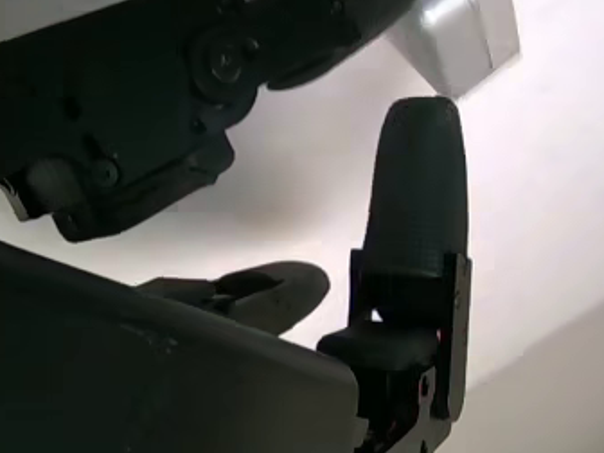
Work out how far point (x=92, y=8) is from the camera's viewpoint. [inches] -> 6.4 inches
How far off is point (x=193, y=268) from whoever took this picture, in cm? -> 27.1 centimeters
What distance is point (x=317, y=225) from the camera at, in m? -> 0.288 meters
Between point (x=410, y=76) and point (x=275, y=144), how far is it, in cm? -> 5.2 centimeters
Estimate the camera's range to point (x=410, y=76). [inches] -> 9.4 inches
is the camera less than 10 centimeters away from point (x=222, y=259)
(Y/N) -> N
